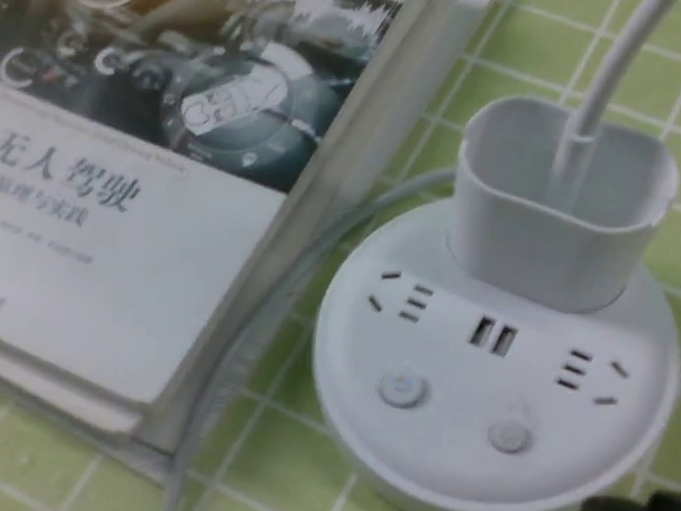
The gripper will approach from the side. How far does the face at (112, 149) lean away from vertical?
roughly 88 deg
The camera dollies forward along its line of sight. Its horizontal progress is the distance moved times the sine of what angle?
roughly 31 deg
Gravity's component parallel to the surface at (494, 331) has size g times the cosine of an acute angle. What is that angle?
roughly 88 deg
